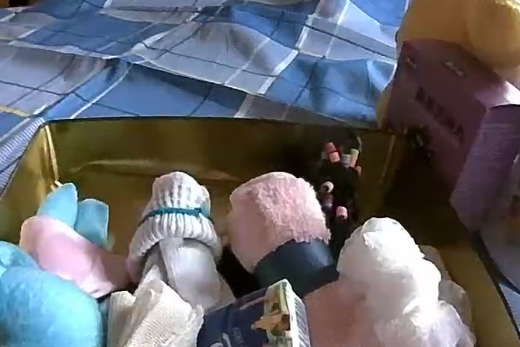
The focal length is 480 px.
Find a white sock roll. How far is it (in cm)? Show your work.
Position in the image: (177, 223)
Edges: (128, 255), (217, 235)
Size in the image = √((217 − 128)² + (255 − 235)²) = 91 px
Real size ≈ 4.8 cm
Depth = focal length × real size / size in the image = 480 × 4.8 / 91 = 25.3 cm
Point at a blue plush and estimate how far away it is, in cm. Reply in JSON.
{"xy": [33, 332], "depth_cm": 17.9}
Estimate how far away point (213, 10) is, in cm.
64.7
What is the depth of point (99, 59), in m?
0.499
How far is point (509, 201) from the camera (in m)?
0.296
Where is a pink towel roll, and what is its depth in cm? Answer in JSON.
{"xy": [278, 215], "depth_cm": 24.5}
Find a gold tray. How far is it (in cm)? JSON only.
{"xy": [119, 153], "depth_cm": 35.3}
